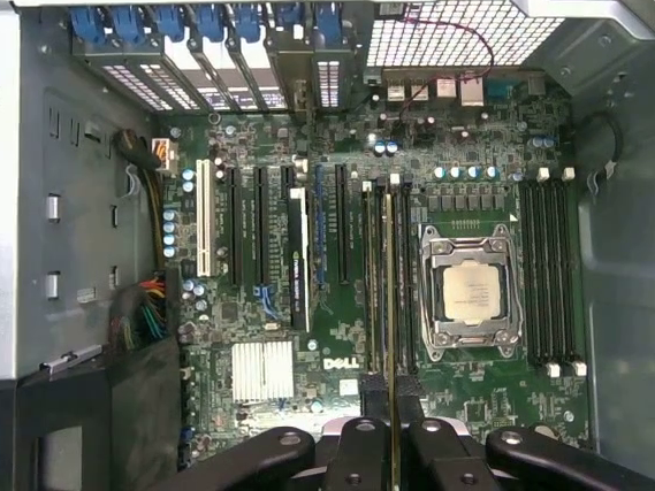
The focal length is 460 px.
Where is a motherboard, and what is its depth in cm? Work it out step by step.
Position in the image: (374, 238)
Edge pixels: (182, 284), (578, 262)
Size in pixels = sqrt((578 - 182)**2 + (284 - 262)**2) = 397 px
Real size ~ 30.4 cm
Distance from the camera = focal length * real size / size in pixels = 460 * 30.4 / 397 = 35.2 cm
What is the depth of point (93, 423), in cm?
21.5
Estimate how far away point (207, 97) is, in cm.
31.5
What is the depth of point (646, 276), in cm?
28.6
